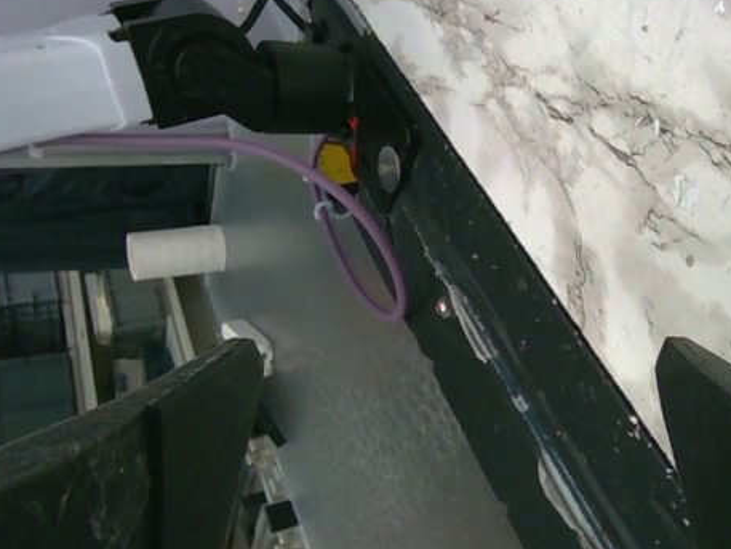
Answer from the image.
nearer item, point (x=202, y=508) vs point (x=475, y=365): point (x=202, y=508)
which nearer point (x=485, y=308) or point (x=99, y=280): point (x=485, y=308)
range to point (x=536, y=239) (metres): 0.33
